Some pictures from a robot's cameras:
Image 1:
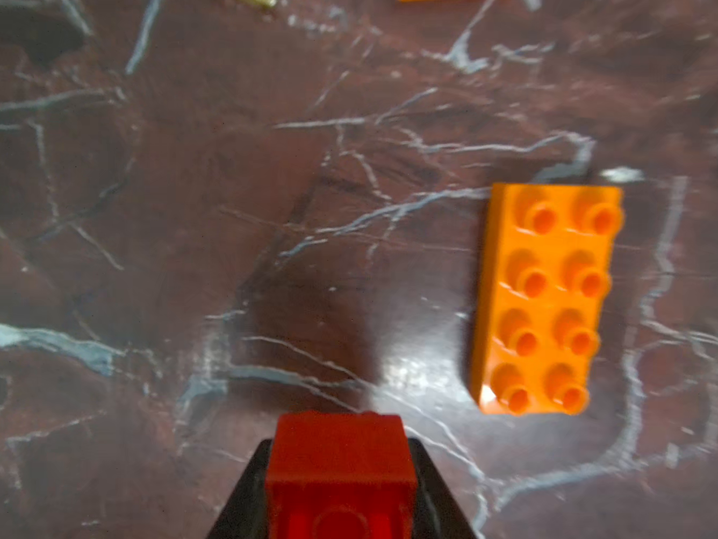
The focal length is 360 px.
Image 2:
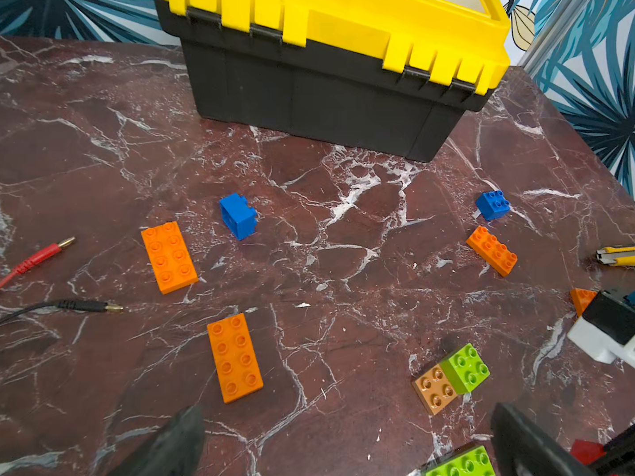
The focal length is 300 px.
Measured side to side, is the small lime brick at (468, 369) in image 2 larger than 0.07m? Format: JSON {"answer": false}
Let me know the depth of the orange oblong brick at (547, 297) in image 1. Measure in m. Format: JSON {"answer_m": 0.101}
